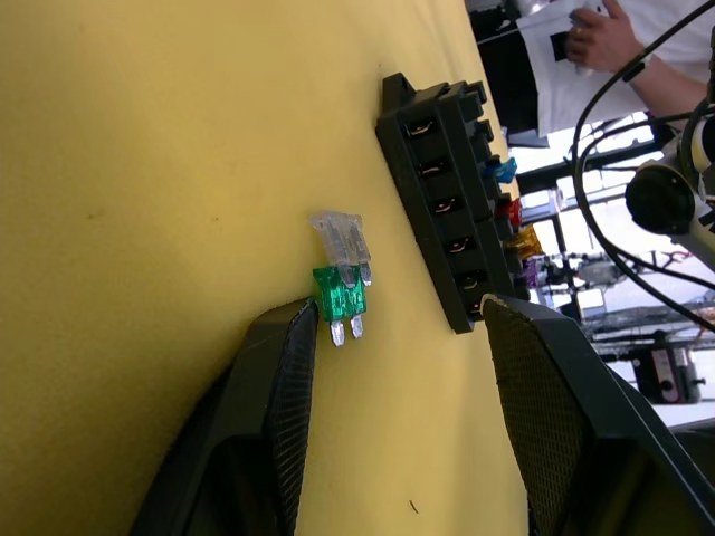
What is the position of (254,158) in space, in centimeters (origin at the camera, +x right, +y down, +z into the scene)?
(-2.1, -2.1, 8.9)

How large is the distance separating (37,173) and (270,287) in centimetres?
4.3

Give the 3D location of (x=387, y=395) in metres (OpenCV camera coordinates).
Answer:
(0.008, 0.034, 0.116)

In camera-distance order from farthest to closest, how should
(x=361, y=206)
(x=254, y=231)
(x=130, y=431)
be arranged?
1. (x=361, y=206)
2. (x=254, y=231)
3. (x=130, y=431)

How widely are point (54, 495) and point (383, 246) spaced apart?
0.340ft

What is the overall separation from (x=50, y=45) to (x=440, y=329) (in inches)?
5.65

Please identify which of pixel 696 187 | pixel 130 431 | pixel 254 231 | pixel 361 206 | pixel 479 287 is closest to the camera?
pixel 130 431

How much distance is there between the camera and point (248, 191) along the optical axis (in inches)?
3.37

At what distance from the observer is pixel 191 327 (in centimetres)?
6.7

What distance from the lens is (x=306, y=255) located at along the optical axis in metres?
0.098

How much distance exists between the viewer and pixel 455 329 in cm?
18.1

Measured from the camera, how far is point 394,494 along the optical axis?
0.108 m

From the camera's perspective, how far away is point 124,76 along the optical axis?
0.066 metres

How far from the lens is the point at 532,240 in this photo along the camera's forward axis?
179 millimetres

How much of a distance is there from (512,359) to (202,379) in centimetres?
5.3

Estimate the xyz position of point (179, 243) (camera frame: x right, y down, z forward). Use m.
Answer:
(-0.028, -0.003, 0.068)

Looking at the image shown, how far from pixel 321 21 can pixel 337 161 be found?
0.151 feet

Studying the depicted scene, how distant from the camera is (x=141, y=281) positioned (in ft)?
0.201

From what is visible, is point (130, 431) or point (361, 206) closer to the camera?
point (130, 431)

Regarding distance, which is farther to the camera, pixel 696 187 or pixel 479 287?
pixel 696 187

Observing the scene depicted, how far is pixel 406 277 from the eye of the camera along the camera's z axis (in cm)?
14.8

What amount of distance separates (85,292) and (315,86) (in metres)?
0.086

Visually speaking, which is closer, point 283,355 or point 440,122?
point 283,355
